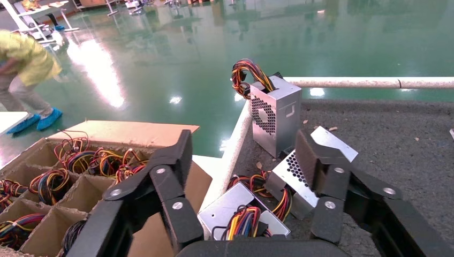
Moving the box at pixel 119,136 toward the power supply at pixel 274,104: is that a move to the left or to the right in this view? Right.
Based on the photo, is the power supply narrow enough to grip with fingers that open to 5 cm? No.
